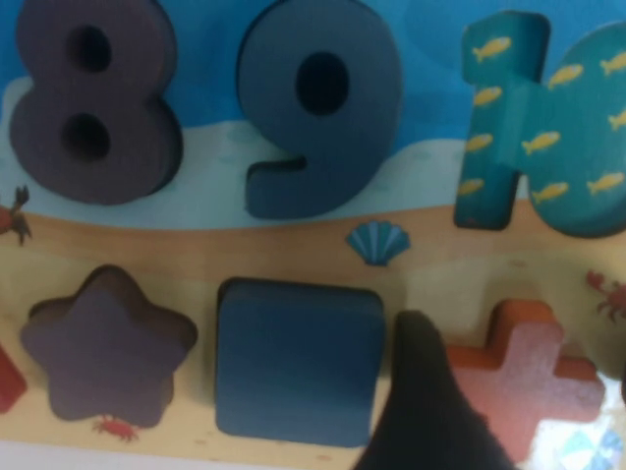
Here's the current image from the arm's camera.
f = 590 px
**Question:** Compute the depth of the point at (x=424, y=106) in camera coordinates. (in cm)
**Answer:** 10.8 centimeters

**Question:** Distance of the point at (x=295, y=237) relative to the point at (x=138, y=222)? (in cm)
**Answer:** 3.1 centimeters

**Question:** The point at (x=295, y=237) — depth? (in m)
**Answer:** 0.117 meters

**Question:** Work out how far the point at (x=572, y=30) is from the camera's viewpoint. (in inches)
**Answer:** 4.1 inches

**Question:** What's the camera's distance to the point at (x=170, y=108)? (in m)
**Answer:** 0.110 meters

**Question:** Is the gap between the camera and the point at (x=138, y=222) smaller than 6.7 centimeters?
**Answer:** Nope

